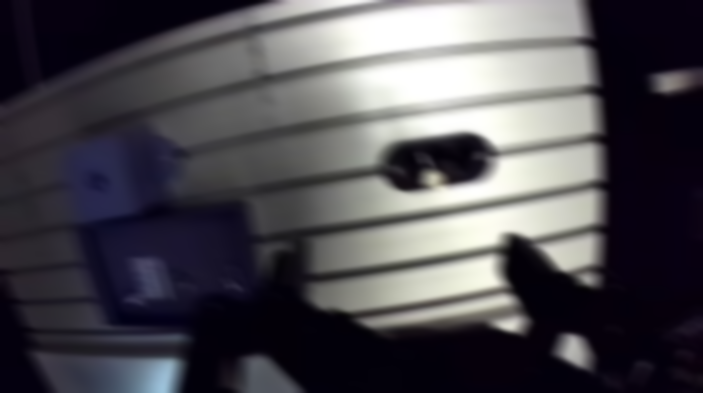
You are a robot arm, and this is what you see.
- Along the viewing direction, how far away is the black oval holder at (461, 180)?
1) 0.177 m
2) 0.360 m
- 2
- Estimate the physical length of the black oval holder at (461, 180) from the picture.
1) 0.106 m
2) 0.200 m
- 1
